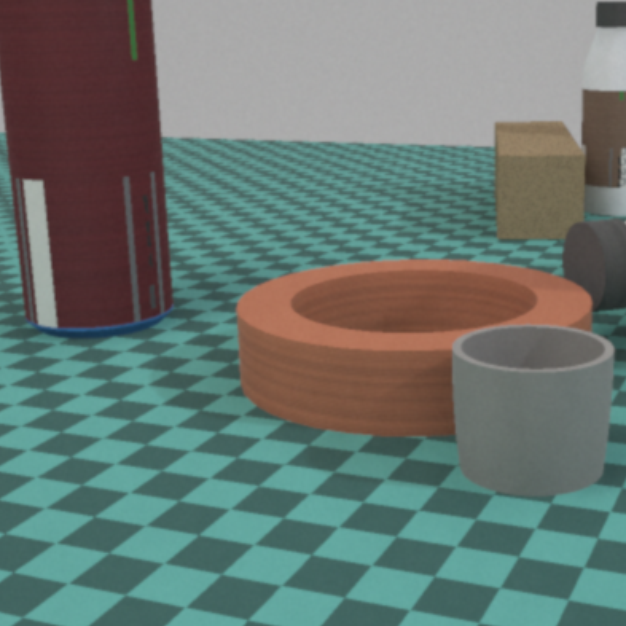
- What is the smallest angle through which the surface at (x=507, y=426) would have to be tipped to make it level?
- 87 degrees.
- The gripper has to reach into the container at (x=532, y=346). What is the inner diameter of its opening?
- 35 millimetres.
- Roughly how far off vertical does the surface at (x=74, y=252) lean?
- 0 degrees.
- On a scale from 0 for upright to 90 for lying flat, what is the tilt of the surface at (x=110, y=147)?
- 0 degrees.
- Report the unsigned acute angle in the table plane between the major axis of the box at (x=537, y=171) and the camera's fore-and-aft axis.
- 9 degrees.
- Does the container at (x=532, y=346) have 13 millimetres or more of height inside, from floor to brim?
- Yes.
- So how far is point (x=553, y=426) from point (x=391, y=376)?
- 55 millimetres.
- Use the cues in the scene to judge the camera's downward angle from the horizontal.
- 15 degrees.
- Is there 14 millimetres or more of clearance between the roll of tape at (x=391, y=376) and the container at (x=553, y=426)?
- No.
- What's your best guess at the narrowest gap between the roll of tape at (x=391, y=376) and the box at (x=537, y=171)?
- 150 millimetres.
